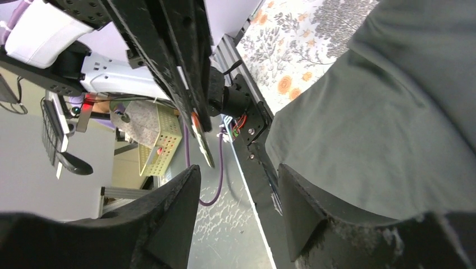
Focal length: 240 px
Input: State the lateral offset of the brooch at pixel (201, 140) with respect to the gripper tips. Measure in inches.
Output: 1.1 in left
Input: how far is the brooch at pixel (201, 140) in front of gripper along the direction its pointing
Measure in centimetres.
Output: 3.5 cm
